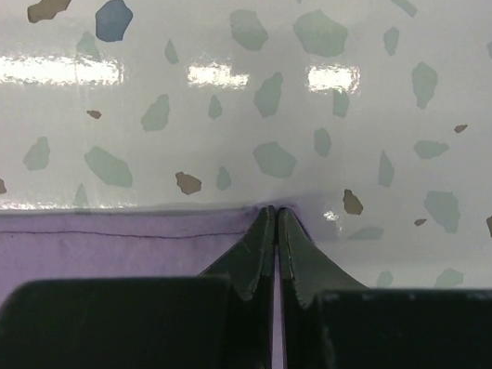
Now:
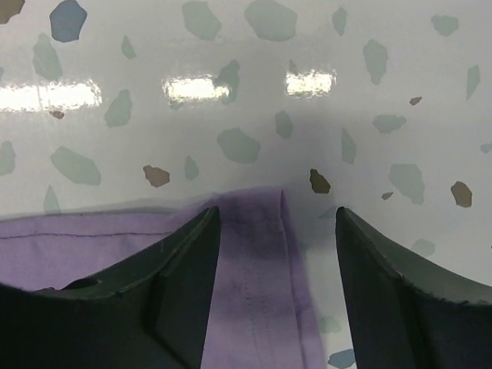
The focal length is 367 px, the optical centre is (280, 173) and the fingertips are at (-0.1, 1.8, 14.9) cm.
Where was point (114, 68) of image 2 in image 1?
[155, 71]
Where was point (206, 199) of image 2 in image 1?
[237, 210]
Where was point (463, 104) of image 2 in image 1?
out of view
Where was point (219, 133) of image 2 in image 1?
[256, 146]
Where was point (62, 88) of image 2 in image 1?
[101, 88]
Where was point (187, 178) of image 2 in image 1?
[219, 188]
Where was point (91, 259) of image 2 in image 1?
[120, 259]
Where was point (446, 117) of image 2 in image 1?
[490, 148]
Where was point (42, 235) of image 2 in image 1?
[69, 232]
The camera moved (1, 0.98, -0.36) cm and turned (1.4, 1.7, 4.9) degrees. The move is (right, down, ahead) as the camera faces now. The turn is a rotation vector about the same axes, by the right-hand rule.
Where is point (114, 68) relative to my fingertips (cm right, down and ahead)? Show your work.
Same point in image 1: (155, 71)
Lens distortion: small
With the camera's turn undone = (155, 71) rotated by (-1.4, -1.7, -4.9) degrees = (136, 91)
Parallax in y = 91 - 68 = 23 px
Pixels from centre = 91 - 173 = -82 px
Depth = (focal length · move down - pixels from centre · move ahead) / parallax = (367 · 0.98 - (-82) · (-0.36)) / 23 = (359.66 - 29.52) / 23 = 330.14 / 23 = 14.4 cm
Right of the camera = (x - centre x) · depth / focal length = (114 - 280) · 14.4 / 367 = -6.5 cm
Down from the camera = (y - centre y) · depth / focal length = (68 - 173) · 14.4 / 367 = -4.1 cm
From the fingertips = (right, down, depth) - fingertips = (-6.5, -4.1, 14.4) - (-0.1, 1.8, 14.9) = (-6.4, -5.9, -0.5) cm
Would the fingertips close on that exact spot? no
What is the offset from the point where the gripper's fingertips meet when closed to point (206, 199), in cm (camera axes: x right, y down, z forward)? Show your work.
Same point in image 1: (237, 210)
Lens distortion: small
With the camera's turn undone = (237, 210) rotated by (-1.4, -1.7, -4.9) degrees = (230, 223)
Parallax in x = 230 - 206 = 24 px
Pixels from centre = 230 - 280 = -50 px
Depth = (focal length · move right - pixels from centre · move ahead) / parallax = (367 · 1 - (-50) · (-0.36)) / 24 = (367 - 18) / 24 = 349 / 24 = 14.5 cm
Right of the camera = (x - centre x) · depth / focal length = (206 - 280) · 14.5 / 367 = -2.9 cm
Down from the camera = (y - centre y) · depth / focal length = (199 - 173) · 14.5 / 367 = 1.0 cm
From the fingertips = (right, down, depth) - fingertips = (-2.9, 1.0, 14.5) - (-0.1, 1.8, 14.9) = (-2.8, -0.8, -0.4) cm
Would the fingertips close on that exact spot? maybe
